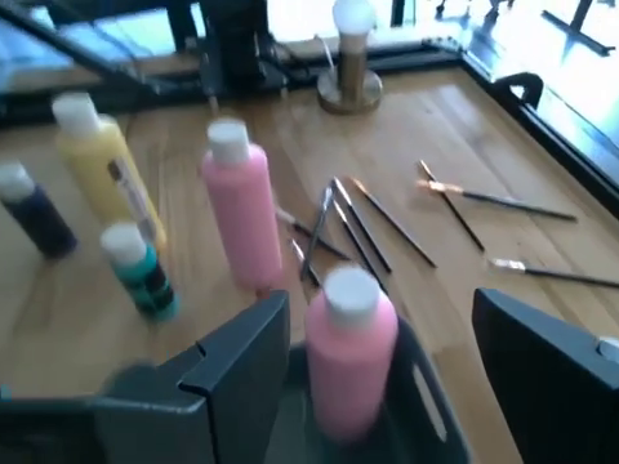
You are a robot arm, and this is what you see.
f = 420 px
Sorting objects by depth in ascending order, with depth measured from the camera, which comes last, the tall pink bottle at (351, 322) or the white cap at (123, 240)?
Answer: the white cap
Would 'it's to the left of the white cap at (123, 240)' be a correct hint for locating the tall pink bottle at (351, 322) in this photo?
Answer: no
Should a gripper that must stay clear of the white cap at (123, 240) avoid moving right from the tall pink bottle at (351, 322), as seen by the camera?
Answer: no
At a constant speed, which of the tall pink bottle at (351, 322) or the white cap at (123, 240) would the camera reach sooner if heading straight for it?
Answer: the tall pink bottle
